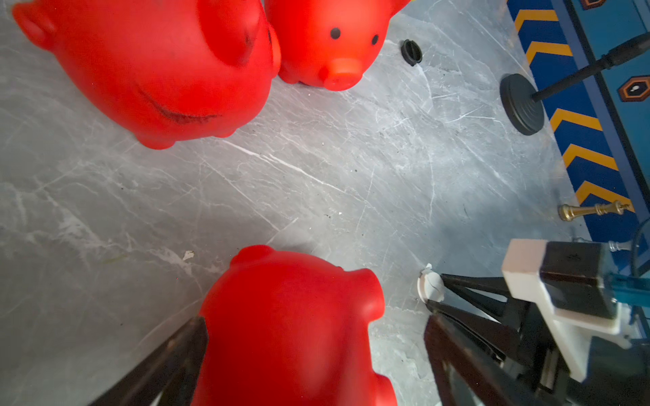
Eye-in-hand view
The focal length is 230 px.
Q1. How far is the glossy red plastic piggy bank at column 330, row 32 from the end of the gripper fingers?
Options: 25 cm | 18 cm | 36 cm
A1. 18 cm

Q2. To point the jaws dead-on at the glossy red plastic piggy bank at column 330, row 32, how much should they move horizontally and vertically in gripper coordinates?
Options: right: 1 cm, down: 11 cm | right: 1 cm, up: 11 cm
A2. right: 1 cm, up: 11 cm

